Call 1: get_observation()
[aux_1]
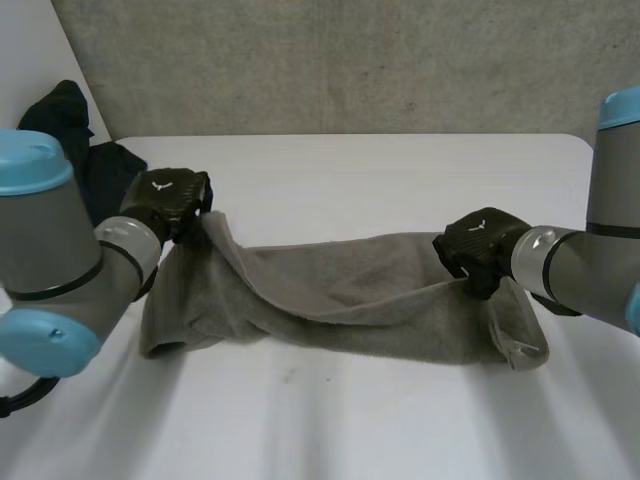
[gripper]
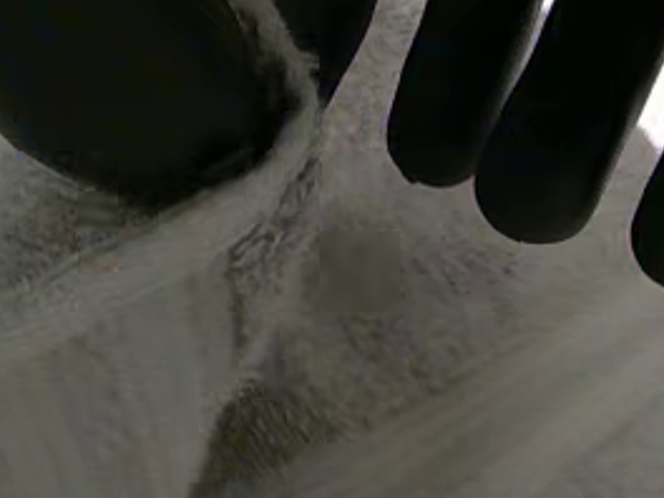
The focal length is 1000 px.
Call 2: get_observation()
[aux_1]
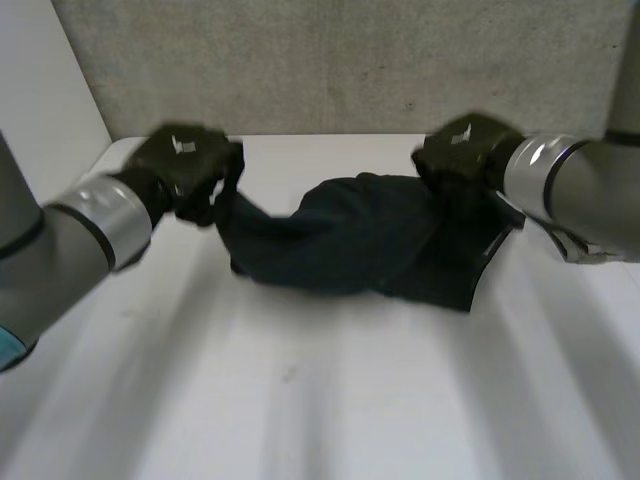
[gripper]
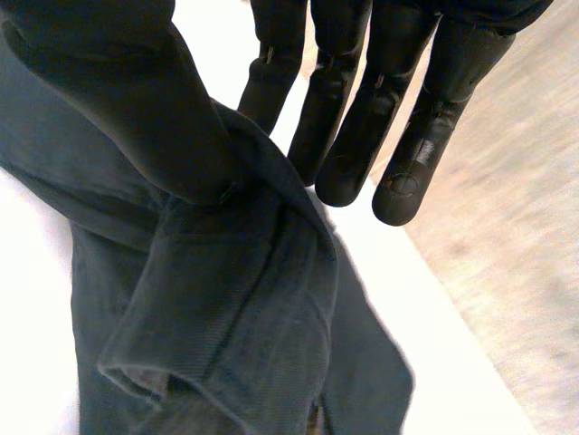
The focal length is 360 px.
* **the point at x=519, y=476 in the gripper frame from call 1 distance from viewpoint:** 9 inches
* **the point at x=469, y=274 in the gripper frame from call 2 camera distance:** 23 inches
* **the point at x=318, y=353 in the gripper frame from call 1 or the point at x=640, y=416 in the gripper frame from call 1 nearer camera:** the point at x=318, y=353 in the gripper frame from call 1
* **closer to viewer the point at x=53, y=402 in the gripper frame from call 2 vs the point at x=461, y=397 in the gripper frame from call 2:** the point at x=53, y=402 in the gripper frame from call 2
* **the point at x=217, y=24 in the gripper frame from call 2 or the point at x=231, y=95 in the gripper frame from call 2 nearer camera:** the point at x=231, y=95 in the gripper frame from call 2
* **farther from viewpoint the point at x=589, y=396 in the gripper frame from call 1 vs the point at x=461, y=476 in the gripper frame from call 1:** the point at x=589, y=396 in the gripper frame from call 1
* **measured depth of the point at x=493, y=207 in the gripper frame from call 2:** 22 inches
